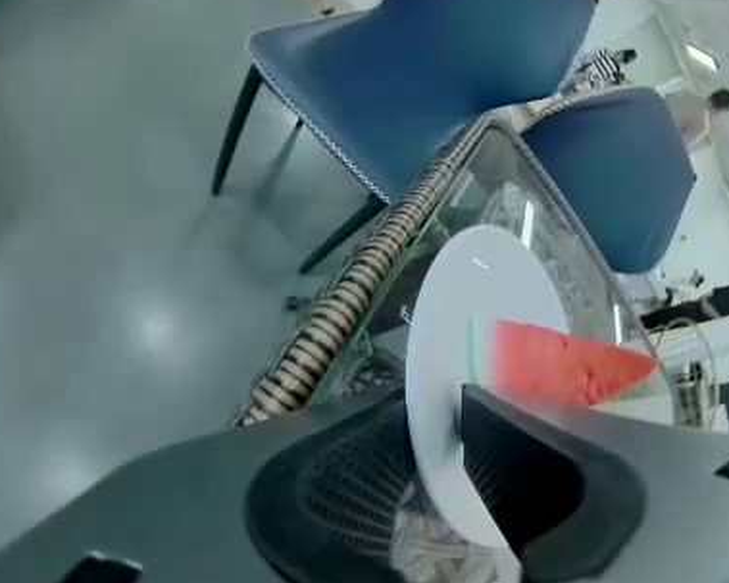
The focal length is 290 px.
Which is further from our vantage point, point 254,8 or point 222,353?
point 254,8

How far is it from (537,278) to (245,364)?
27.07 inches

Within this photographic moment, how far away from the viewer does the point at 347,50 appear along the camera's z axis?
452 millimetres

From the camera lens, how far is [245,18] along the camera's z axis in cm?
87.4

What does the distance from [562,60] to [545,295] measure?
1.943ft

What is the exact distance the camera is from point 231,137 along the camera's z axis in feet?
1.79

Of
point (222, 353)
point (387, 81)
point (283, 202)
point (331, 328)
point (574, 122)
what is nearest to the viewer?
point (331, 328)

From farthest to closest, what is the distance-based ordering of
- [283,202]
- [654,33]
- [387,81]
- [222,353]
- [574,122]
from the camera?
[654,33]
[283,202]
[222,353]
[387,81]
[574,122]

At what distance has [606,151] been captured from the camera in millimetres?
377

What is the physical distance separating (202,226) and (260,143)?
0.32 m

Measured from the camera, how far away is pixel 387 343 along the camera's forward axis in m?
0.13

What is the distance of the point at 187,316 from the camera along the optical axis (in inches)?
25.60

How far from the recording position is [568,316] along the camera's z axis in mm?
226

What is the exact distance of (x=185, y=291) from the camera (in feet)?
2.17

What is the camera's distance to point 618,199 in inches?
16.72

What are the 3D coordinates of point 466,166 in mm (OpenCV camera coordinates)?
(69, -87, 181)

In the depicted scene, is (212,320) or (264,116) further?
(264,116)

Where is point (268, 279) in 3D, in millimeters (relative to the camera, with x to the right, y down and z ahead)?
(-248, -26, 764)

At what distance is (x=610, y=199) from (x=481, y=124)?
468 millimetres

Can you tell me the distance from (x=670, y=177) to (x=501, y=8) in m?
0.51

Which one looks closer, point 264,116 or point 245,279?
point 245,279

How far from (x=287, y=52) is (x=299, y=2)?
120.5 cm

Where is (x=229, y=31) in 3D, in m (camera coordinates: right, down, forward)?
(-0.566, -0.924, 0.829)
